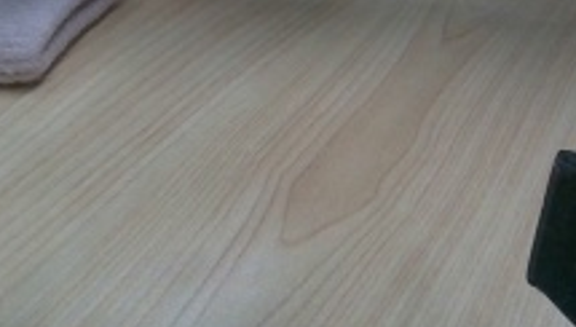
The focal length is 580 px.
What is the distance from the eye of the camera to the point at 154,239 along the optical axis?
0.158 meters

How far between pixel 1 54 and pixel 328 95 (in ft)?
0.395

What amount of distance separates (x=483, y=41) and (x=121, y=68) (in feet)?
0.475

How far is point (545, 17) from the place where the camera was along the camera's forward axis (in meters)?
0.265

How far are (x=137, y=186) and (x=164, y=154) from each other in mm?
16

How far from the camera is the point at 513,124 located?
0.208 meters

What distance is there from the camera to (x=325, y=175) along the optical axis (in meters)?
0.182

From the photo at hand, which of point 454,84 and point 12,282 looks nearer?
point 12,282

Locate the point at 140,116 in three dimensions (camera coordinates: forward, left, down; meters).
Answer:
(0.196, 0.051, -0.016)

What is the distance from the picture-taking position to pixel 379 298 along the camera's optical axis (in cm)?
15.1

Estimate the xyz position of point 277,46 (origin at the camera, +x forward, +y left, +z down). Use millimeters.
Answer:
(235, 5, -47)

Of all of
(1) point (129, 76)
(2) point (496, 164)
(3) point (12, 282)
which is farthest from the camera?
(1) point (129, 76)

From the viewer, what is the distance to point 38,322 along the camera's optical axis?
13.5 cm

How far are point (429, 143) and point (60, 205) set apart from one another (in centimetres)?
11.8

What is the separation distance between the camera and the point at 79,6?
22.5 centimetres

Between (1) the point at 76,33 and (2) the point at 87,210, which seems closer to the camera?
(2) the point at 87,210

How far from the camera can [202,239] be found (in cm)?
15.9

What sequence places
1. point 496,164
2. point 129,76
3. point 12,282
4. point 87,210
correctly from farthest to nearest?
1. point 129,76
2. point 496,164
3. point 87,210
4. point 12,282

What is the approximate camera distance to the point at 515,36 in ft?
0.827

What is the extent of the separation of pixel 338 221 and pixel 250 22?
114 millimetres

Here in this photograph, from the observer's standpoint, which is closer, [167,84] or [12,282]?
[12,282]

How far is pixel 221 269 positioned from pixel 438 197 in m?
0.069

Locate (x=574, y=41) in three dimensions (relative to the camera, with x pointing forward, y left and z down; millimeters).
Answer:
(251, -112, -49)
